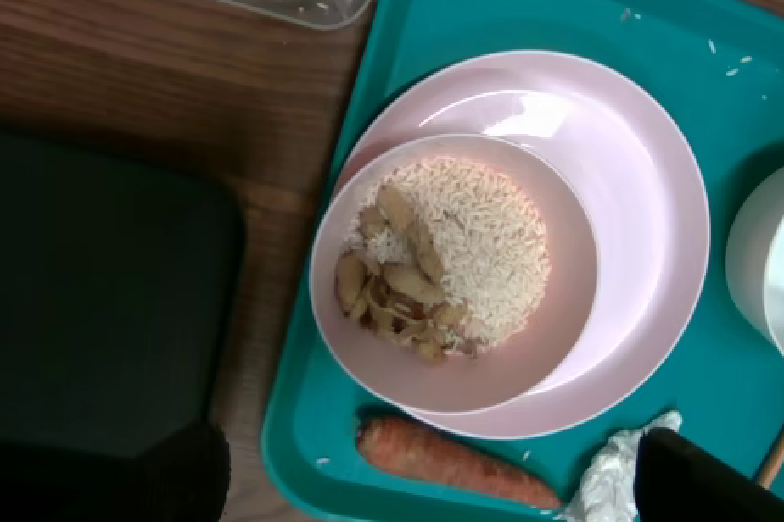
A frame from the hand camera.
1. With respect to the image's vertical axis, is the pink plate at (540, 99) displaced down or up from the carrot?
up
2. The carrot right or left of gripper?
left
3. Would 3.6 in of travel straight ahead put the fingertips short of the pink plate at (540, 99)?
Yep.
